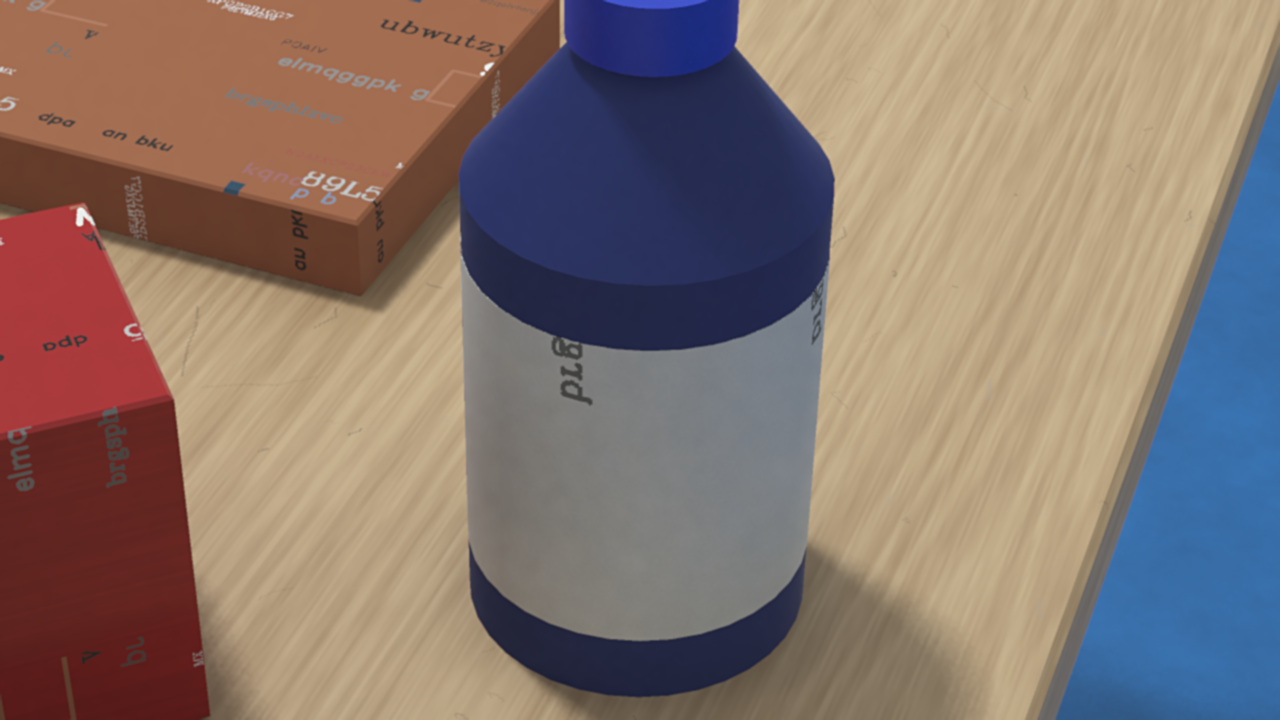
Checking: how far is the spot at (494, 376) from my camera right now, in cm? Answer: It's roughly 46.0 cm from the lens.
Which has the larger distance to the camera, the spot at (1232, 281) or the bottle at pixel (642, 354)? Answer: The spot at (1232, 281), by depth.
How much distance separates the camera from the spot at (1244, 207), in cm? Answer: 175.4 cm, roughly.
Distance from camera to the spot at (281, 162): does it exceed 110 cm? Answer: no
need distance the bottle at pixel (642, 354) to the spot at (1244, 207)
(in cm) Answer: ~138.2 cm
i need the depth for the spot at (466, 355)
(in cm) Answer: Close to 47.2 cm.
